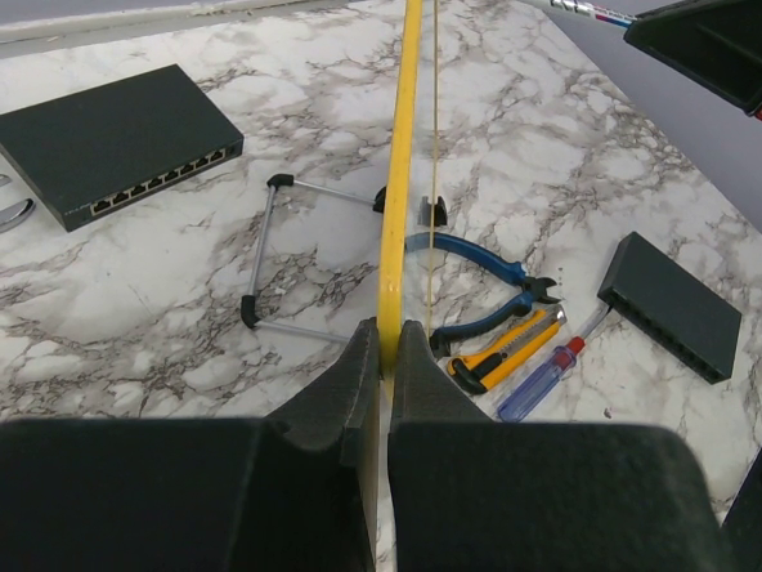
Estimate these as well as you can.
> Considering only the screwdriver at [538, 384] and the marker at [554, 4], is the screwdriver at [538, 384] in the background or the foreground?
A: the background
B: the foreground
A
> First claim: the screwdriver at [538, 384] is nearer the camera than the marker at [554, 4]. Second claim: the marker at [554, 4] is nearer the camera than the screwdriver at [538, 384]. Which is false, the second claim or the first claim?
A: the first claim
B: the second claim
A
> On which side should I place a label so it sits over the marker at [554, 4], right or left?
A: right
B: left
A
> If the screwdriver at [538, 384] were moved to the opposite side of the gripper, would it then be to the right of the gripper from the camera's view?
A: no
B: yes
A
